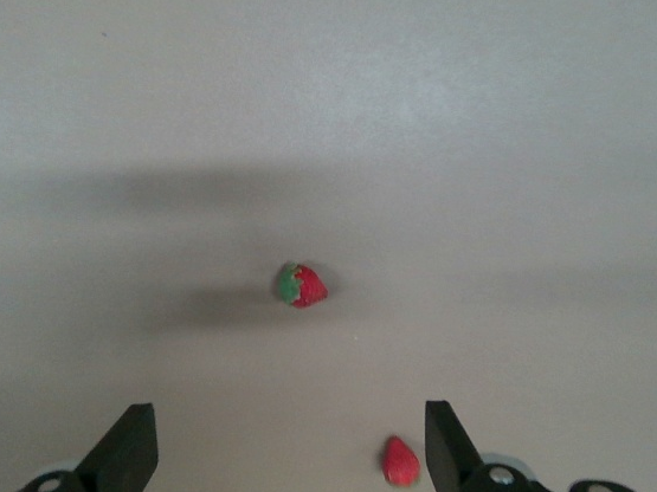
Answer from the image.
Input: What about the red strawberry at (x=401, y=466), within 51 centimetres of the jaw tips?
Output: Yes.
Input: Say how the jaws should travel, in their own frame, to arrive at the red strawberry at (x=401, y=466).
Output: Right: 7.7 centimetres, down: 14.2 centimetres, forward: 18.5 centimetres.
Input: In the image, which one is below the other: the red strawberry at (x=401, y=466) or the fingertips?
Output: The red strawberry at (x=401, y=466).
